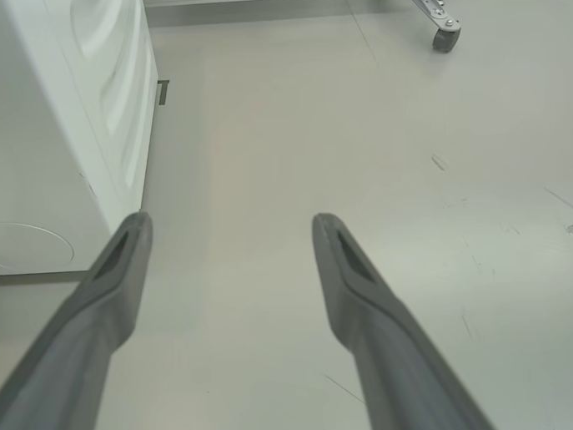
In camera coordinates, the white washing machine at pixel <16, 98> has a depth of 287 millimetres.
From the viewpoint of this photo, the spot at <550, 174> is 698 millimetres away.
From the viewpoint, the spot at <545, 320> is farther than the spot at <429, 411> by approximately 469 millimetres.
